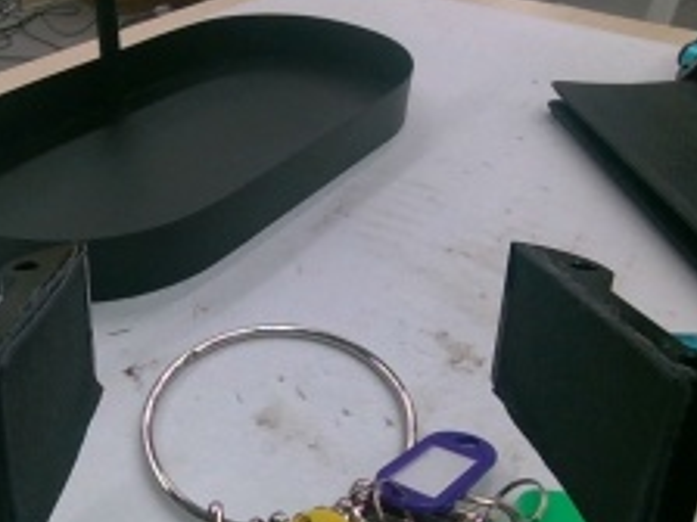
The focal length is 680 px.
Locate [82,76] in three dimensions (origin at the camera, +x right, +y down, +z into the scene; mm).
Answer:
(-149, -104, 363)

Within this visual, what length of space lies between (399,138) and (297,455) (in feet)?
0.748

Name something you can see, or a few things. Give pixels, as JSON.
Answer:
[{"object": "ring", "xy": [272, 330]}]

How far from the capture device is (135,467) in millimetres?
196

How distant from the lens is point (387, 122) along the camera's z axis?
1.231ft

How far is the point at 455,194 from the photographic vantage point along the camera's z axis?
345 mm

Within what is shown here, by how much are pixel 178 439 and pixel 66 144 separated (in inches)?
8.43

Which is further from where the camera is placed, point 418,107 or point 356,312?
point 418,107

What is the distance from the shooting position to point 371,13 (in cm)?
57.5

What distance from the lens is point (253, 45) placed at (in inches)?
18.09

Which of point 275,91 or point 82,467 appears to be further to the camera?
point 275,91

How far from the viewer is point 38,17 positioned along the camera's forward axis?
7.922ft

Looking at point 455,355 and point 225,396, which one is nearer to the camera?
point 225,396

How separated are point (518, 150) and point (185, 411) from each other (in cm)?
25.1

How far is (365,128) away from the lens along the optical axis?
35.4 centimetres

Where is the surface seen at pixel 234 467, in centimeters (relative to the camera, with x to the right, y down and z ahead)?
(-3.5, 6.3, 20.1)

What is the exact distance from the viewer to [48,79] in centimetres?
34.7

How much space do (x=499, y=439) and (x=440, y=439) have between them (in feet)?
0.070
